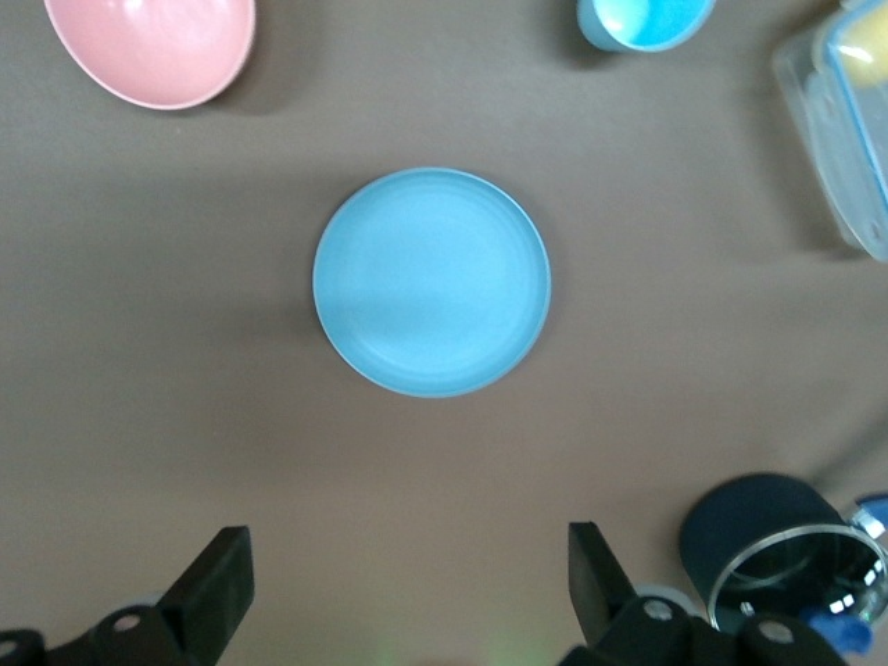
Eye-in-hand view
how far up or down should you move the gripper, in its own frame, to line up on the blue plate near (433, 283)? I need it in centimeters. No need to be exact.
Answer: Move 7 centimeters up.
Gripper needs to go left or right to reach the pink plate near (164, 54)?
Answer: Left!
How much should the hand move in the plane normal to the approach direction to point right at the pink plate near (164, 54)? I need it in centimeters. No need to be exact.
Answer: Go 20 centimeters left and 24 centimeters up.
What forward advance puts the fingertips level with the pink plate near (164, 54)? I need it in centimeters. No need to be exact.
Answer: Close to 27 centimeters.
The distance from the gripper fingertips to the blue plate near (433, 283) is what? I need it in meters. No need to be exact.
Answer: Close to 0.33 meters.
